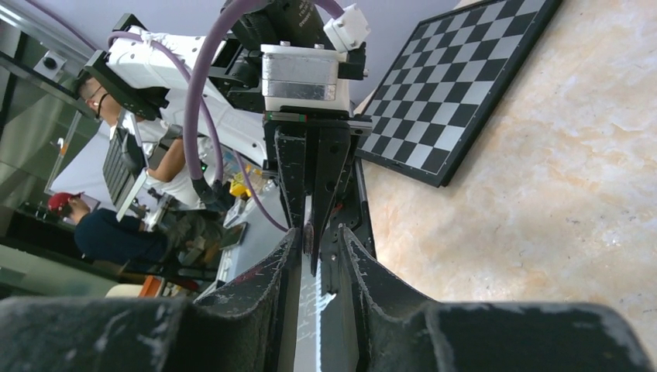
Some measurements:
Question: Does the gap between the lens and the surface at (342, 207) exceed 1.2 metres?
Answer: no

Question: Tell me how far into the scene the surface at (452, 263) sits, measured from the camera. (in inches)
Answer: Its depth is about 15 inches.

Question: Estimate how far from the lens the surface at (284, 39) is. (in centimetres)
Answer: It's about 26 centimetres away.

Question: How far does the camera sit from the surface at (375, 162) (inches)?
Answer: 22 inches, roughly.

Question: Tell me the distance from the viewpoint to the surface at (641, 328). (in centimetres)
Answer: About 23 centimetres from the camera.

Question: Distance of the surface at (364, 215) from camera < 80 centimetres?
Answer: yes

